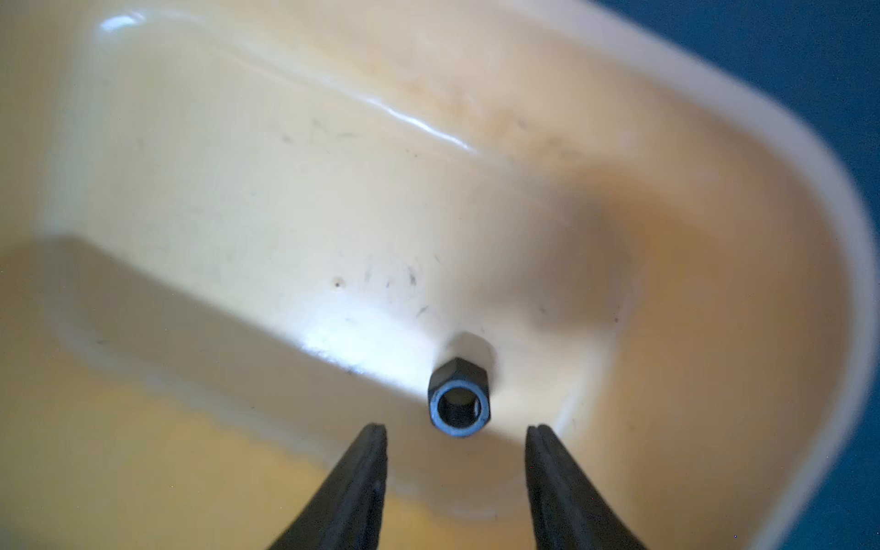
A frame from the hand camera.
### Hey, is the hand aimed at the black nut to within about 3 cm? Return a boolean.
true

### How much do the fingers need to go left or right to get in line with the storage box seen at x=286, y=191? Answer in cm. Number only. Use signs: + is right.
-6.5

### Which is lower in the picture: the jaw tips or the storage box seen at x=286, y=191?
the jaw tips

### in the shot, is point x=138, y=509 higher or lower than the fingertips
lower

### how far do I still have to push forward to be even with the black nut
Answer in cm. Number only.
3.0

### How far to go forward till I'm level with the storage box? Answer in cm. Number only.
5.9

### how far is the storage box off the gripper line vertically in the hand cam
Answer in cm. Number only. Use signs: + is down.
-5.9

